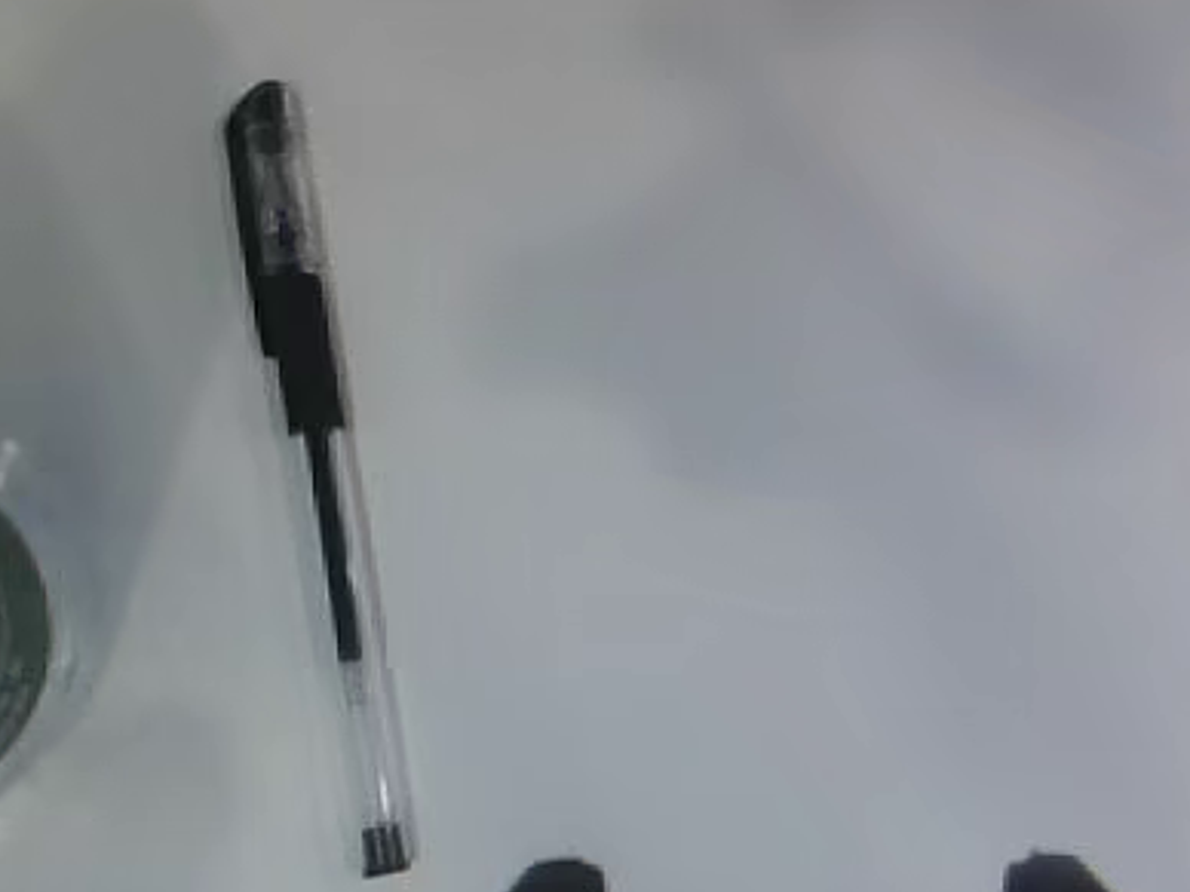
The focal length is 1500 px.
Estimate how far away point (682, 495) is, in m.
0.297
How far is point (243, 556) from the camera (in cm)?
28.1
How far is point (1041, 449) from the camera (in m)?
0.311
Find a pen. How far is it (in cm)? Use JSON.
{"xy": [277, 222], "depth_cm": 28.6}
